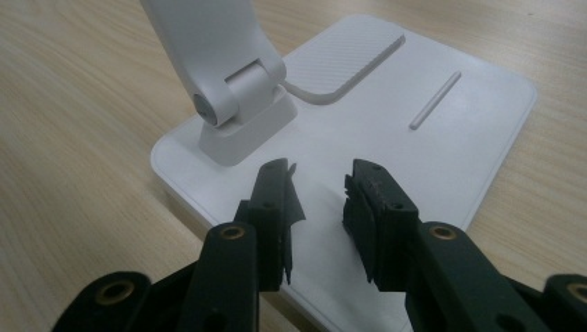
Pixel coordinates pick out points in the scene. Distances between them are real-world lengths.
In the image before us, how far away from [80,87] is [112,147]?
0.066 m

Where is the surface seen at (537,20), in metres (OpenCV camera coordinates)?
(0.187, -0.112, 0.229)

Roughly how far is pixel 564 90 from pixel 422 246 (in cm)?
18.4

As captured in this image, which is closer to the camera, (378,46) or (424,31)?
(378,46)

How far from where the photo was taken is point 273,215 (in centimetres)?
7.0

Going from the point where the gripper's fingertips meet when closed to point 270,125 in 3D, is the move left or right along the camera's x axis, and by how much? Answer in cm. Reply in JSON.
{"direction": "left", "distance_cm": 1.9}

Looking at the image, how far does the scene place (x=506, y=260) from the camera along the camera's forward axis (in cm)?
11.4

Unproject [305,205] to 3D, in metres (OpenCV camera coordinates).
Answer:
(0.005, 0.015, 0.114)

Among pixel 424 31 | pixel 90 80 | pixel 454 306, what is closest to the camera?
pixel 454 306

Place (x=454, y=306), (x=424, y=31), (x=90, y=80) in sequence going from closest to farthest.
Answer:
(x=454, y=306)
(x=90, y=80)
(x=424, y=31)

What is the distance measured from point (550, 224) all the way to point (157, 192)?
0.169 m

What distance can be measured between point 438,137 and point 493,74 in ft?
0.211

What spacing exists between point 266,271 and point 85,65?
8.38 inches

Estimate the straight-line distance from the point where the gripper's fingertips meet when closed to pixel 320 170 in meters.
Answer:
0.013

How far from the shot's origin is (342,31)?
0.600 ft

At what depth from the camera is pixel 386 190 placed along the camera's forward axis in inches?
3.04

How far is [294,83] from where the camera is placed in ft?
0.497

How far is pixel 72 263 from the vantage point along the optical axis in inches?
4.65

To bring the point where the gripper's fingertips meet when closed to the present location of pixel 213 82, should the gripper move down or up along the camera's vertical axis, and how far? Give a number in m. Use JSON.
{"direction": "up", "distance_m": 0.036}

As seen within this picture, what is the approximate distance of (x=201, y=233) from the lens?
125 mm

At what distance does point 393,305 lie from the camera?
92 mm

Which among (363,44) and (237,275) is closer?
(237,275)

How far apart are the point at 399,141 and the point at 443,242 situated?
0.252 ft

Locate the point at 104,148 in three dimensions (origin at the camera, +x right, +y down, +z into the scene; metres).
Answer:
(-0.098, -0.009, 0.156)

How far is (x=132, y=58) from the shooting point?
0.209m

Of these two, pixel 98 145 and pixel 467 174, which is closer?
pixel 467 174

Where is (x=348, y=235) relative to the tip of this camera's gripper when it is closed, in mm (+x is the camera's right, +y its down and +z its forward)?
(11, 18, -6)
